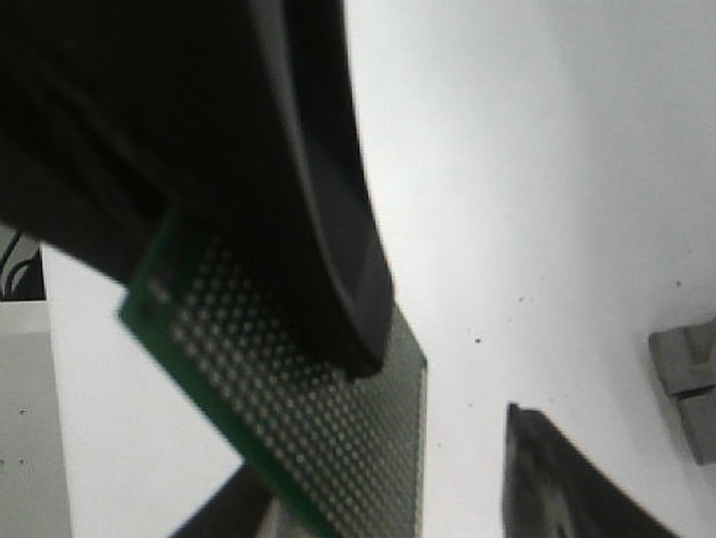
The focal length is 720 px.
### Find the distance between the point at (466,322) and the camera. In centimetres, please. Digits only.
23.9

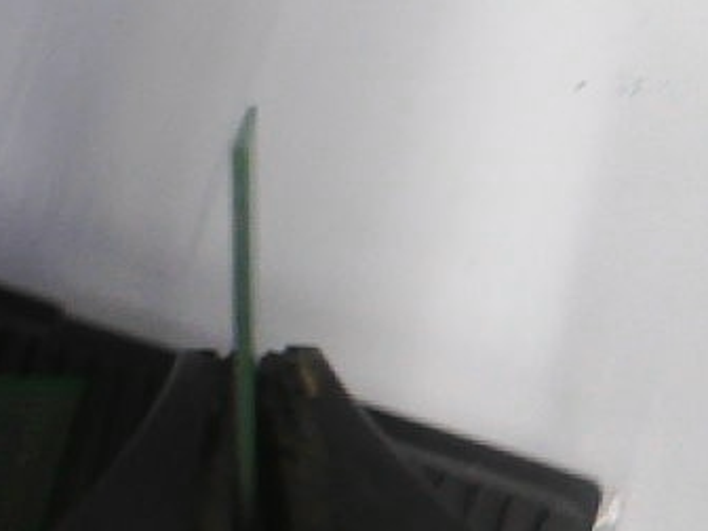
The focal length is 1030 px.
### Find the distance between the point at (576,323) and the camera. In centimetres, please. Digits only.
33.0

